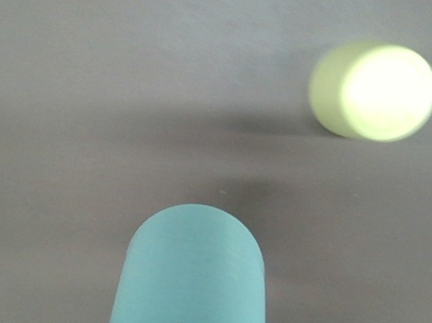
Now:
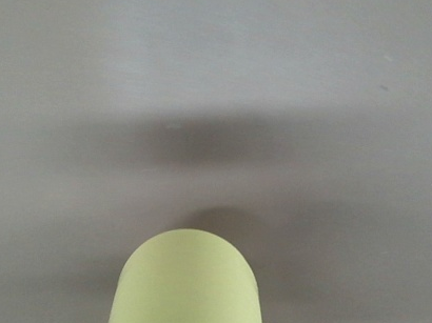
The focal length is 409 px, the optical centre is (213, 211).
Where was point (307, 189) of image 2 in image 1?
[419, 8]
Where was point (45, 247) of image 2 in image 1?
[197, 37]
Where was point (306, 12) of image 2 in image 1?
out of view
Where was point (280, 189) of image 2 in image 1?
[397, 6]
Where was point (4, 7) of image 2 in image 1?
out of view
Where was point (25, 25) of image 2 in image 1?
out of view
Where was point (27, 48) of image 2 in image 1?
out of view
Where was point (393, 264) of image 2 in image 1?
out of view
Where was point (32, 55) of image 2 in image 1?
out of view
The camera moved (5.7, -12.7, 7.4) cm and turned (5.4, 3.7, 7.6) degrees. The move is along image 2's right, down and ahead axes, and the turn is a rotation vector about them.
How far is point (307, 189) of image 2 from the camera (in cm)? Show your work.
Same point in image 1: (419, 8)
Lens distortion: small
Corrected for the turn = (419, 8) rotated by (-5.4, -3.7, -7.6) degrees = (355, 37)
Parallax in y = 37 − 189 = -152 px
Pixels from centre = 37 − 211 = -174 px
Depth = (focal length × move down − pixels from centre × move ahead) ÷ parallax = (409 × (-12.7) − (-174) × 7.4) ÷ (-152) = (-5194.3 − (-1287.6)) ÷ (-152) = -3906.7 ÷ (-152) = 25.7 cm
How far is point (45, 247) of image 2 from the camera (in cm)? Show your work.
Same point in image 1: (197, 37)
Lens distortion: small
Corrected for the turn = (197, 37) rotated by (-5.4, -3.7, -7.6) degrees = (152, 85)
Parallax in y = 85 − 247 = -162 px
Pixels from centre = 85 − 211 = -126 px
Depth = (focal length × move down − pixels from centre × move ahead) ÷ parallax = (409 × (-12.7) − (-126) × 7.4) ÷ (-162) = (-5194.3 − (-932.4)) ÷ (-162) = -4261.9 ÷ (-162) = 26.3 cm
